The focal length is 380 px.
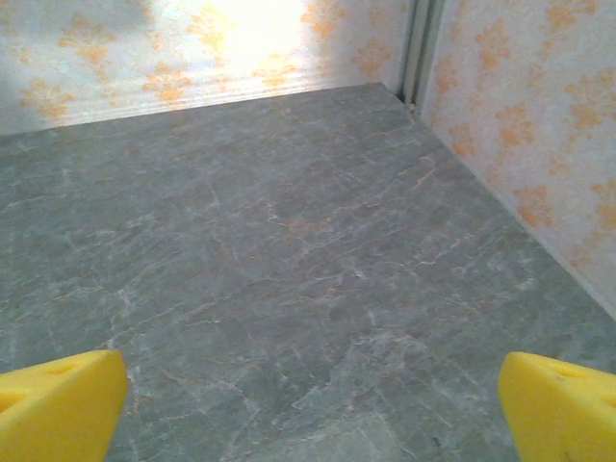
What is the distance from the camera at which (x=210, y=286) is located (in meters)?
0.302

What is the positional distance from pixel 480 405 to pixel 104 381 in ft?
0.752

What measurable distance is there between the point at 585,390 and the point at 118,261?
13.06 inches

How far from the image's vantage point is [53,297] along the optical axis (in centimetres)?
29.5

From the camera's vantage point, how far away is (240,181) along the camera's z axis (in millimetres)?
398

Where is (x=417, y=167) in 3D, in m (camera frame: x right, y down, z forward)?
(0.116, -0.066, 0.413)

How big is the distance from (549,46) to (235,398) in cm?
40.5

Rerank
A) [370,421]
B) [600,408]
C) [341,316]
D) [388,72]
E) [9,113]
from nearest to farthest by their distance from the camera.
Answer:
[600,408] → [370,421] → [341,316] → [9,113] → [388,72]

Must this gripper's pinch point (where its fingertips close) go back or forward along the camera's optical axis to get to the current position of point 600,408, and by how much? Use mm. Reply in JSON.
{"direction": "back", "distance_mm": 29}

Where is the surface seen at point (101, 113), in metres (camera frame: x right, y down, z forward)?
(-0.273, -0.149, 0.485)

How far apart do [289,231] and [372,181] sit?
11.2 cm

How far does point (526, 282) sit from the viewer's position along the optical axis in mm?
303

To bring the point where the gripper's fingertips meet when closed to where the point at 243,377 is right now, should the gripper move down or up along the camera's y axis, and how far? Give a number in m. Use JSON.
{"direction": "down", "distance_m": 0.065}

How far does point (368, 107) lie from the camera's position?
511 millimetres

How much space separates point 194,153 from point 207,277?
186 millimetres

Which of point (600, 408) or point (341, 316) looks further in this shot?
point (341, 316)

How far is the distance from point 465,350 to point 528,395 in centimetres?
19.5

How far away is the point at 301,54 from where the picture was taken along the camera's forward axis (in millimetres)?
508

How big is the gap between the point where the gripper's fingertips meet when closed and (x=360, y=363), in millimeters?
176

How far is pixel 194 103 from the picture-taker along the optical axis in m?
0.511

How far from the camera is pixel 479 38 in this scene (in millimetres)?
433

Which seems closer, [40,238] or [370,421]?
[370,421]

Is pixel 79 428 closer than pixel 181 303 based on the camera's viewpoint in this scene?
Yes

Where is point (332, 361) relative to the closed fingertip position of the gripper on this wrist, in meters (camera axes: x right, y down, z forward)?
(0.014, 0.056, 0.164)

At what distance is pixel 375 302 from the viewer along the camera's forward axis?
0.953 feet

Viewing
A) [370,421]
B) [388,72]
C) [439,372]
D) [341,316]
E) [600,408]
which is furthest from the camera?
[388,72]

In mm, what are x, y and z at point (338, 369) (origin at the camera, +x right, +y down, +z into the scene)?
(18, 95, 253)
